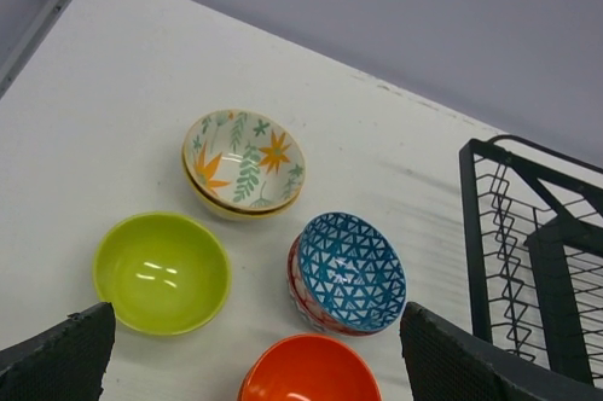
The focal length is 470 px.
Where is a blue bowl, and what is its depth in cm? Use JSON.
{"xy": [352, 272], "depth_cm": 47.9}
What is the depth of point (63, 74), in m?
0.51
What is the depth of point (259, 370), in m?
0.37
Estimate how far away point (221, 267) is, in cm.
40.8
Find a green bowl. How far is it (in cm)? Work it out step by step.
Position in the image: (162, 268)
Opposite edges: (93, 274), (230, 274)
Apparent size = 230 - 93 = 137 px
Actual size ≈ 11.0 cm
Distance from the camera = focal length · actual size / apparent size = 470 · 11.0 / 137 = 37.7 cm
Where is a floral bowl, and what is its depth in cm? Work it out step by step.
Position in the image: (244, 162)
Opposite edges: (184, 161), (303, 161)
Apparent size = 303 - 184 = 119 px
Actual size ≈ 12.0 cm
Distance from the camera = focal length · actual size / apparent size = 470 · 12.0 / 119 = 47.4 cm
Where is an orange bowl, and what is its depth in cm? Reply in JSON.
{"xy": [309, 399], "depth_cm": 39.0}
